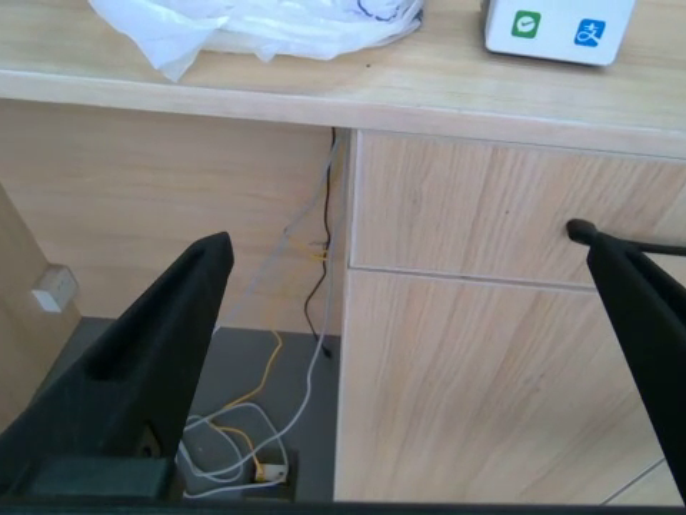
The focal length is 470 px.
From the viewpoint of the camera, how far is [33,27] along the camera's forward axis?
368 mm

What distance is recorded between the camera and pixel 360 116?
0.296 m

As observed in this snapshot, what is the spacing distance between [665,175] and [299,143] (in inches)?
27.76

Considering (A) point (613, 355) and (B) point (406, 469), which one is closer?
(A) point (613, 355)

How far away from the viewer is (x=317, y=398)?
1.224 metres

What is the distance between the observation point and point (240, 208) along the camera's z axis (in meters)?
1.055

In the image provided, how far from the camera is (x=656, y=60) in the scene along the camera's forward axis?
363mm

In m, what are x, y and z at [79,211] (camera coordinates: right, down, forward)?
(-0.595, -0.105, 1.123)

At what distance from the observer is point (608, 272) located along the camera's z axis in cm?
12.1

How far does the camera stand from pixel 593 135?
28.8 centimetres

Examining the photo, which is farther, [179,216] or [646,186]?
[179,216]

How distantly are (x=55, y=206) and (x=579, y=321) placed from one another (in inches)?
44.45

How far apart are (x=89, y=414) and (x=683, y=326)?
0.111 meters

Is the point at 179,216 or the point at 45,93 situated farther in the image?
the point at 179,216

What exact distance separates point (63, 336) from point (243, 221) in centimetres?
64.8

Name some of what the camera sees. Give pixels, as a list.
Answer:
- drawer handle (652, 245)

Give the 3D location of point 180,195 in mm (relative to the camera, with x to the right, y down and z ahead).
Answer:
(-346, -133, 1051)

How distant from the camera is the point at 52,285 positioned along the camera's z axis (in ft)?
4.003
